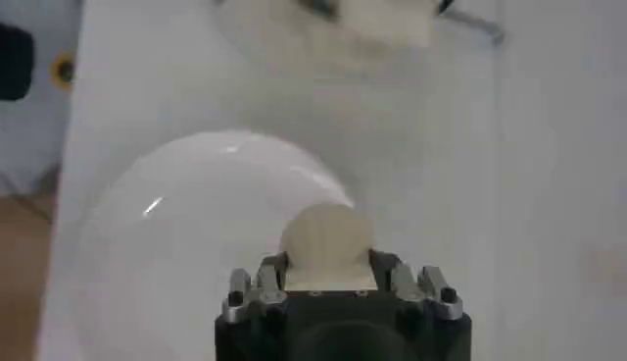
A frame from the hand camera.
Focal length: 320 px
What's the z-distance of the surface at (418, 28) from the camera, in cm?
24.6 cm
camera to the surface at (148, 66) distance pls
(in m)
0.356 m
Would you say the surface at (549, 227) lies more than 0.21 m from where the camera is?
Yes
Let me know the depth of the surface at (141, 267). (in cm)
32.8 cm
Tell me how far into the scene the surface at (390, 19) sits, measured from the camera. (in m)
0.234 m
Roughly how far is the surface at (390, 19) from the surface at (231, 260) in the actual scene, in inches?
11.3 in
